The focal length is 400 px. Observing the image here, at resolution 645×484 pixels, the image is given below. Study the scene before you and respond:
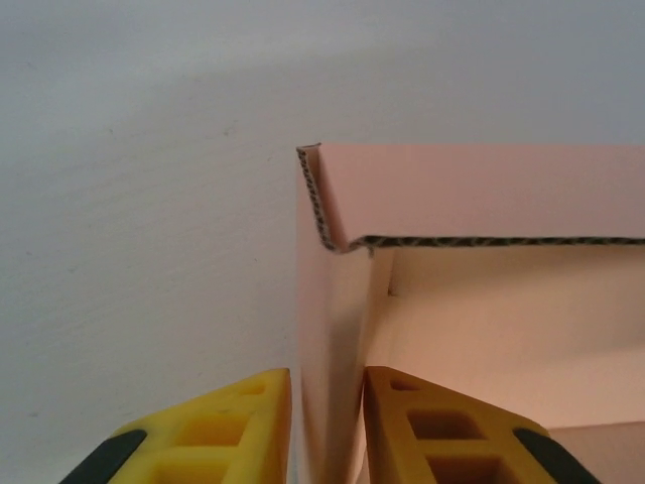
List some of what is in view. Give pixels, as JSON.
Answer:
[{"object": "paper box", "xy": [484, 193]}]

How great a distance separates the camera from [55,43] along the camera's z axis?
113mm

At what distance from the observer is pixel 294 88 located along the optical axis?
13.5cm

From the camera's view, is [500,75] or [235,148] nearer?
[235,148]

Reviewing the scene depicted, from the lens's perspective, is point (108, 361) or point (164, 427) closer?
point (164, 427)

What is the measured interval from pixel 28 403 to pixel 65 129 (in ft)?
0.249

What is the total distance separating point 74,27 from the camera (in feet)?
0.378

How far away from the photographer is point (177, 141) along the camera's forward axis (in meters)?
0.122

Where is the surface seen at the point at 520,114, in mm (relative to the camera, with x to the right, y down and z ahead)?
(84, -53, 164)

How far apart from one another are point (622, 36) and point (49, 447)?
0.277 metres

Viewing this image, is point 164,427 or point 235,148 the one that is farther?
point 235,148

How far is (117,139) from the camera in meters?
0.116

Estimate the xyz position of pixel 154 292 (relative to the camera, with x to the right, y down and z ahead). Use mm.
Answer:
(-49, 15, 116)

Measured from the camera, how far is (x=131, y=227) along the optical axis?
4.56 inches

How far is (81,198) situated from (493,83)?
0.157 meters

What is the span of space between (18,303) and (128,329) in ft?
0.094

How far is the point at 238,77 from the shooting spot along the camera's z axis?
5.07 inches

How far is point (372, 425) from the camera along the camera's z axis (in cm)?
7.8
